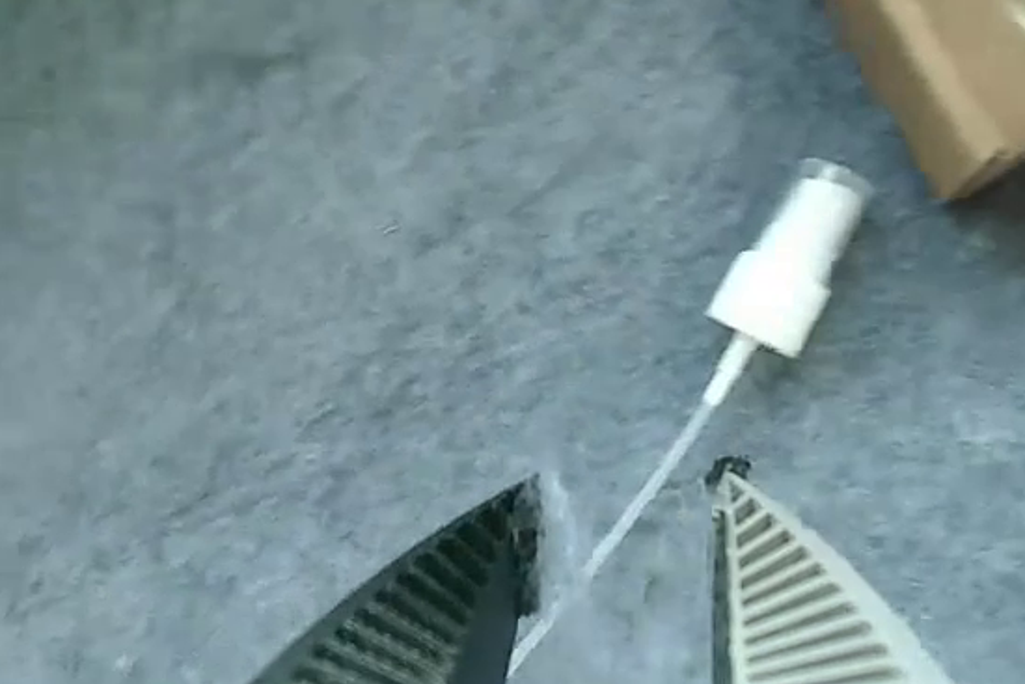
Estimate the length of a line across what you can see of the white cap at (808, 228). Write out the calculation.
Real span ≈ 4.4 cm
Edge pixels: (748, 340), (842, 166)
Apparent span = √((842 - 748)² + (340 - 166)²) = 198 px
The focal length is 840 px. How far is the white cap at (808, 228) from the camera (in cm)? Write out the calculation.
Depth = focal length · real span / apparent span = 840 · 4.4 / 198 = 18.7 cm
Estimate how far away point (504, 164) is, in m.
0.219
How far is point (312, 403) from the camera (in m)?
0.239
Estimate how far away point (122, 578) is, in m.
0.260
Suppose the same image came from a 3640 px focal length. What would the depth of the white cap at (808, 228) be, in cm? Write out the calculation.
Depth = focal length · real span / apparent span = 3640 · 4.4 / 198 = 80.9 cm
